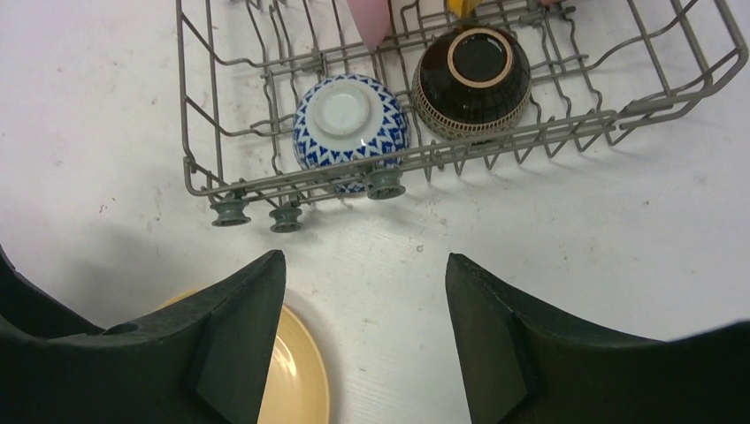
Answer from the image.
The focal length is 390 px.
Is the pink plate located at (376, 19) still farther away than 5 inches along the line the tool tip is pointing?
Yes
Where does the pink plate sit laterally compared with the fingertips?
Seen from the wrist camera, the pink plate is offset from the fingertips by 0.3 inches to the right.
